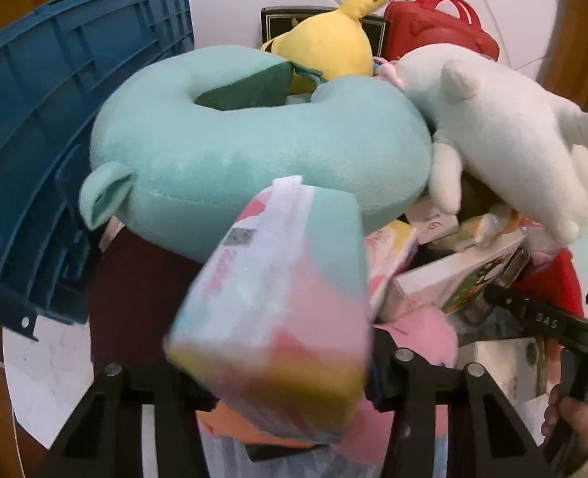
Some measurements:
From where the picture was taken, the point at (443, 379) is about 6.6 centimetres away.
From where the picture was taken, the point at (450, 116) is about 14.7 centimetres away.
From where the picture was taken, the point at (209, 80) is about 18.2 centimetres away.
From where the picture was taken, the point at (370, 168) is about 11.3 centimetres away.
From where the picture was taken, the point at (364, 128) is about 12.1 centimetres away.
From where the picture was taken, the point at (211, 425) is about 12.6 centimetres away.
